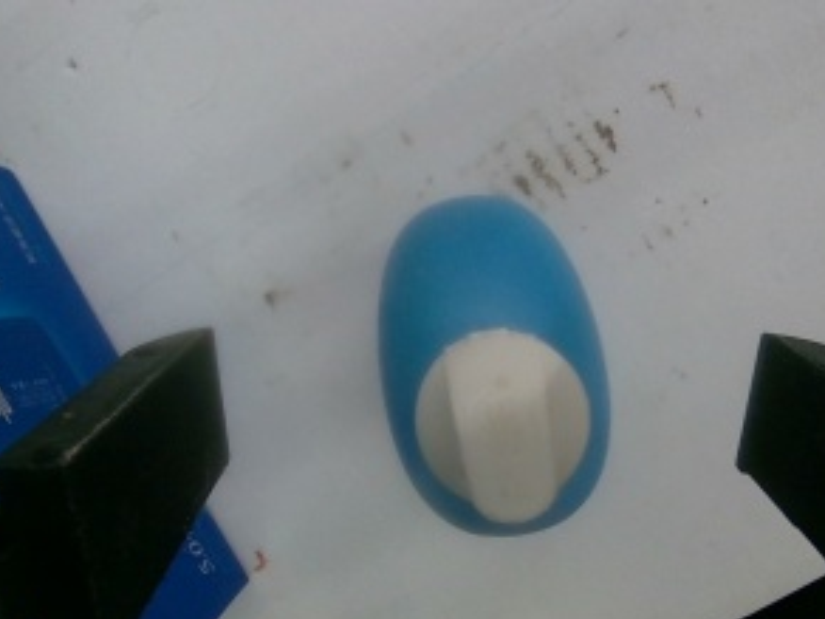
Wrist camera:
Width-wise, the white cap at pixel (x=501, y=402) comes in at 31 mm.
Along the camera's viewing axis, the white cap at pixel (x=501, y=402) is 108 mm out.
